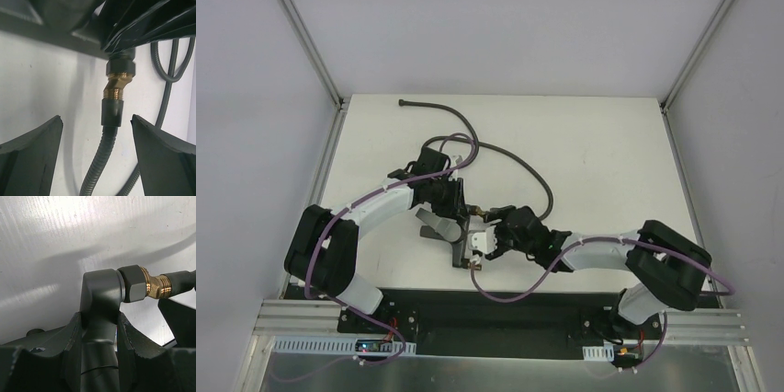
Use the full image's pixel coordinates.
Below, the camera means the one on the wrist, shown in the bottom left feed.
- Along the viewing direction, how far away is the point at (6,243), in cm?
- approximately 14.2 cm
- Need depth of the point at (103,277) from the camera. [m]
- approximately 0.123 m
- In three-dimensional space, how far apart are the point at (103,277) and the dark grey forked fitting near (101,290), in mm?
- approximately 9 mm
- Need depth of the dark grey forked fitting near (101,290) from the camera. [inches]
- approximately 4.7 in
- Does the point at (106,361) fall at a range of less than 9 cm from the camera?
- no
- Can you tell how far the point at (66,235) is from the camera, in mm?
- approximately 159 mm
